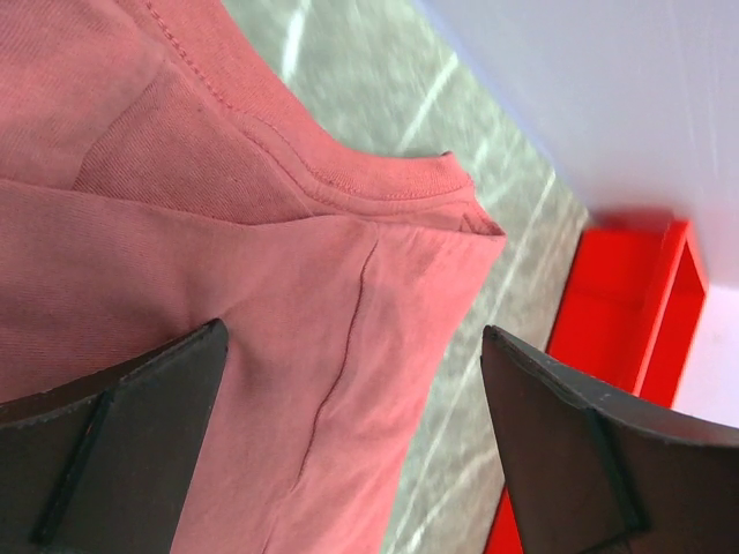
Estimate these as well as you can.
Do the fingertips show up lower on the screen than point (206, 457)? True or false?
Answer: False.
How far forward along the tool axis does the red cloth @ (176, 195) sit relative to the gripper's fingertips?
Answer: 22 mm.
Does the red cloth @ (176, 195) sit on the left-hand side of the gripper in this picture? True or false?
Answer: True.
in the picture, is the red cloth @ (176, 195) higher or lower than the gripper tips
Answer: Higher.
